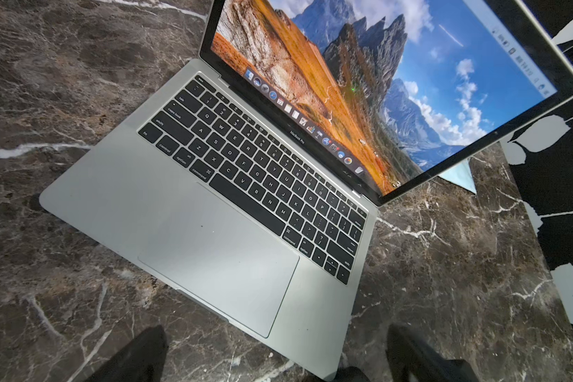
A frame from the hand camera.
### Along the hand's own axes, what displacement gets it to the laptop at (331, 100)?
Right: 6.2 cm, then up: 6.5 cm, then forward: 21.9 cm

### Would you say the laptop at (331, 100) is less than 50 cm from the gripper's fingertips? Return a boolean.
True

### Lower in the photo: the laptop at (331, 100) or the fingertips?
The fingertips

